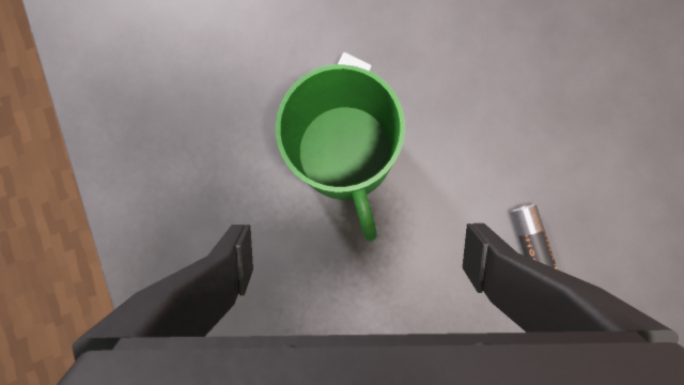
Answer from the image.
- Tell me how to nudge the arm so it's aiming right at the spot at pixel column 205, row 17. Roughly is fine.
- Roughly 12 centimetres left and 9 centimetres up.
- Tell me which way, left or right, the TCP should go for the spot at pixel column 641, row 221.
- The answer is right.
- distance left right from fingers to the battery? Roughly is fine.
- 15 centimetres right, approximately.
